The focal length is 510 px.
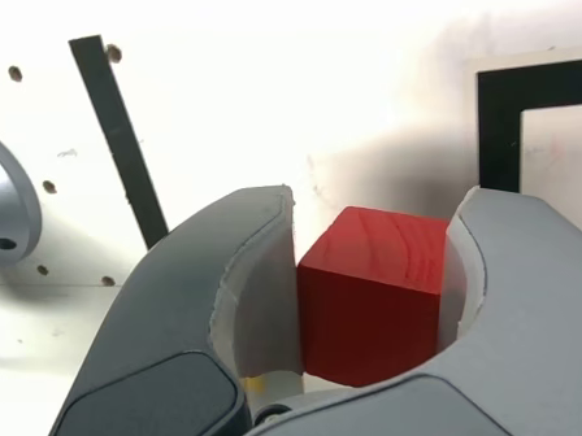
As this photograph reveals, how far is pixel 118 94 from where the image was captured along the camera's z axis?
0.262m

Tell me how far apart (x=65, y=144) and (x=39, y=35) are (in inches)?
2.29

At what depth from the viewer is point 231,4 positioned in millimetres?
226

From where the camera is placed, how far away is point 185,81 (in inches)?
9.80

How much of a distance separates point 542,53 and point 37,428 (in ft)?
1.596

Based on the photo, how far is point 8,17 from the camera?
258 millimetres

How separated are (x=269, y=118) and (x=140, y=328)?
0.178 m

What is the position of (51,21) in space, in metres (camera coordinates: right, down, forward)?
(-0.118, -0.097, 0.253)

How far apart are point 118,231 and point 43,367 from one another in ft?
0.565

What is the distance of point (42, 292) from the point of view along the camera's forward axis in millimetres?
354

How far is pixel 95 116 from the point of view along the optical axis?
0.272 m

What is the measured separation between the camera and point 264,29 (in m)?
0.227

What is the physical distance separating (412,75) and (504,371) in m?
0.178

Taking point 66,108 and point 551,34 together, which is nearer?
point 551,34

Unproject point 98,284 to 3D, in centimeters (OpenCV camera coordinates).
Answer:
(-12.8, 4.4, 33.4)

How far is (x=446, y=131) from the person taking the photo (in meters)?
0.226

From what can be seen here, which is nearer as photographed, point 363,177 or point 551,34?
point 551,34

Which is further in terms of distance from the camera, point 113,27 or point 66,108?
point 66,108

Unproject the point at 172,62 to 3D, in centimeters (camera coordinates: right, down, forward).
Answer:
(-5.7, -7.5, 24.6)

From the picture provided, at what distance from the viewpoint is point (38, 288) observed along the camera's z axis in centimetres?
35.3

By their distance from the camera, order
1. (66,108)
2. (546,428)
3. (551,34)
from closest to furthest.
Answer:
(546,428)
(551,34)
(66,108)

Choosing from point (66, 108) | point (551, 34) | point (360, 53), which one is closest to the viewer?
point (551, 34)

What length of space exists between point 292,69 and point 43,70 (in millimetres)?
136
